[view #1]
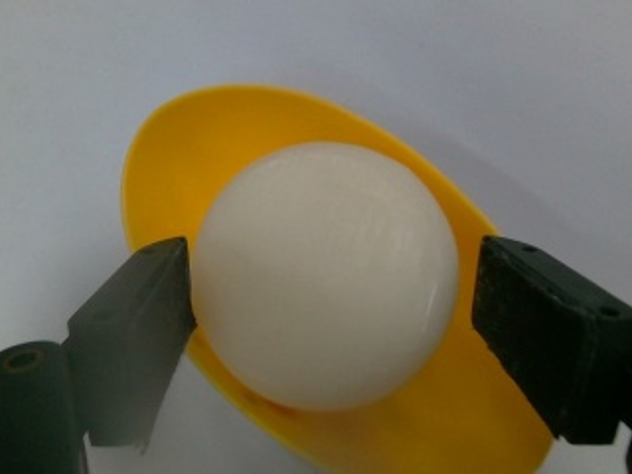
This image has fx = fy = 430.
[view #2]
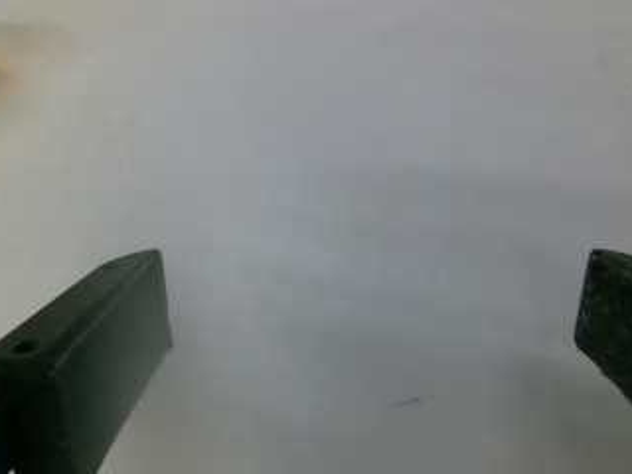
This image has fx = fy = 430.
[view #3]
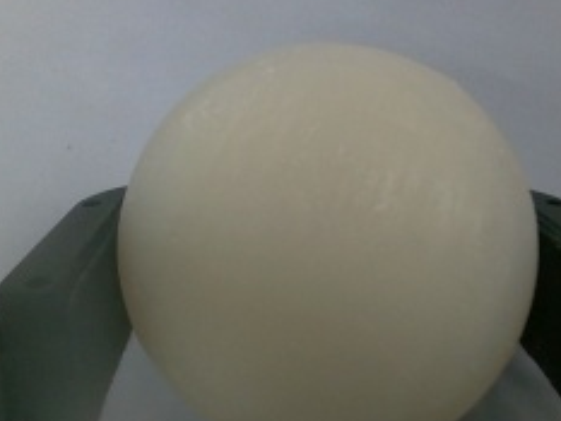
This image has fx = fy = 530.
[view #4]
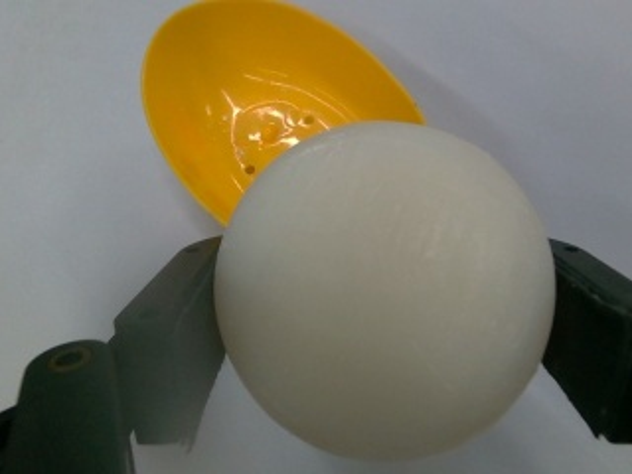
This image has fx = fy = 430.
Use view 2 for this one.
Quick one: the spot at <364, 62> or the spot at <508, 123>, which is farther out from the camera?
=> the spot at <364, 62>
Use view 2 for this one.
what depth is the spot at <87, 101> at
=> Close to 23.2cm.
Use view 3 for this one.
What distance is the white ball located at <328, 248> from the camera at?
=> Looks like 6.4cm.
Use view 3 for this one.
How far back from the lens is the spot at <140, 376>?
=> That's 11.3cm.
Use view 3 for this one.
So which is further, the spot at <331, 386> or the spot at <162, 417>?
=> The farther one is the spot at <162, 417>.
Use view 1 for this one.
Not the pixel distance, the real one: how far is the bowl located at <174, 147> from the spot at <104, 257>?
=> Roughly 7.1cm.
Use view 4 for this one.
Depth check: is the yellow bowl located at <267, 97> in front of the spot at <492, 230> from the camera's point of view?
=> no
